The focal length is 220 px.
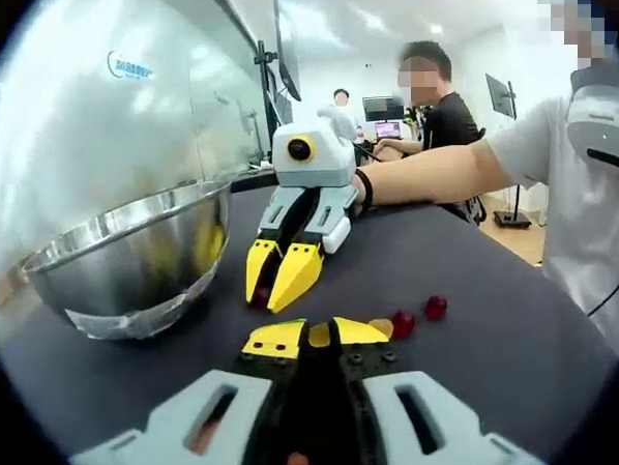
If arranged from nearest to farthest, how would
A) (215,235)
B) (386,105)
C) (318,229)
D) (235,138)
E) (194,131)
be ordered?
1. (215,235)
2. (318,229)
3. (194,131)
4. (235,138)
5. (386,105)

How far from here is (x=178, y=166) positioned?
31.70 inches

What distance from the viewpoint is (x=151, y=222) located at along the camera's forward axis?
79 millimetres

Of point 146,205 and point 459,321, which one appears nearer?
point 459,321

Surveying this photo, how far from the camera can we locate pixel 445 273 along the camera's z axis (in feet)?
0.508

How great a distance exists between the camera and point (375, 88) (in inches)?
116.48

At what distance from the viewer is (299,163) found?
20.6cm

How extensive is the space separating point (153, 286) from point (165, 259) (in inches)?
0.62

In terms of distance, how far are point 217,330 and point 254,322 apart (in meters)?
0.028

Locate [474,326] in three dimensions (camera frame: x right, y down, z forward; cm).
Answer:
(10.2, 5.8, 9.7)

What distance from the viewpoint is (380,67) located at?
2783mm

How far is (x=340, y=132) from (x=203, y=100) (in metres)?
1.165

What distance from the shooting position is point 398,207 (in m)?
0.335

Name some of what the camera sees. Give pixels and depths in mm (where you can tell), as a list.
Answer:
- glass wall (97, 104)
- yellow candy (319, 332): 122 mm
- steel bowl (128, 261): 73 mm
- black table (490, 330)

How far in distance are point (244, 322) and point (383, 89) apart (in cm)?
394.0

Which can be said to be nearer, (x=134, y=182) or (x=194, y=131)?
(x=134, y=182)

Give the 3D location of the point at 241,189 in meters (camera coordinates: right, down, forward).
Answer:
(-0.403, -0.258, 1.242)

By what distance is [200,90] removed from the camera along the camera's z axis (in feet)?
2.959
